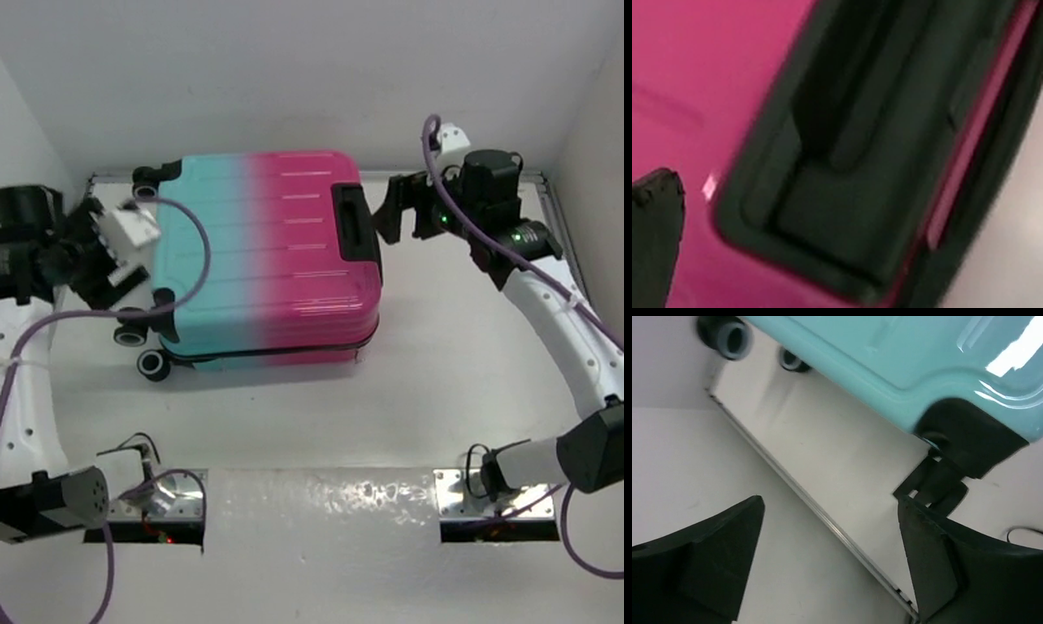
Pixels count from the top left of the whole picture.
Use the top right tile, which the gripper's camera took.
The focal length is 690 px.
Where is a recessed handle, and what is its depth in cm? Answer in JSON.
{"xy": [889, 72], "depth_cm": 25.4}
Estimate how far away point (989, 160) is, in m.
0.29
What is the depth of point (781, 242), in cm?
23.6
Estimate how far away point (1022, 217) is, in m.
0.44
